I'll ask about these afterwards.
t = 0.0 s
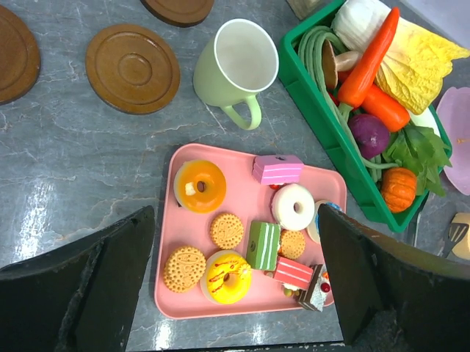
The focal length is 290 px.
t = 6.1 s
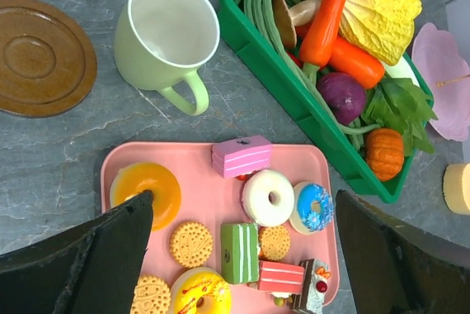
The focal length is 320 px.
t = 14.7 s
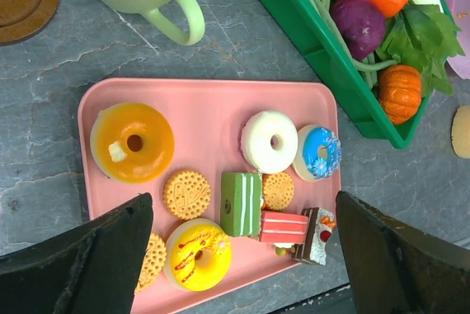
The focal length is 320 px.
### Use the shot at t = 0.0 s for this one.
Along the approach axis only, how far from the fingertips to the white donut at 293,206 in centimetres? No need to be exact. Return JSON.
{"estimate_cm": 17}

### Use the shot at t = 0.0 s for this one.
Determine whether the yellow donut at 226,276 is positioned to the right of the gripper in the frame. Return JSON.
{"estimate": false}

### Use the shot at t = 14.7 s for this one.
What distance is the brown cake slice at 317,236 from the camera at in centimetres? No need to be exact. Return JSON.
{"estimate_cm": 37}

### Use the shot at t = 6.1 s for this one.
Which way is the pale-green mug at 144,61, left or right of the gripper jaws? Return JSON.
{"estimate": "left"}

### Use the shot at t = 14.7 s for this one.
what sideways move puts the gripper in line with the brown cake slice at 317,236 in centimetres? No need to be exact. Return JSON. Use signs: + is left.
{"left_cm": -8}

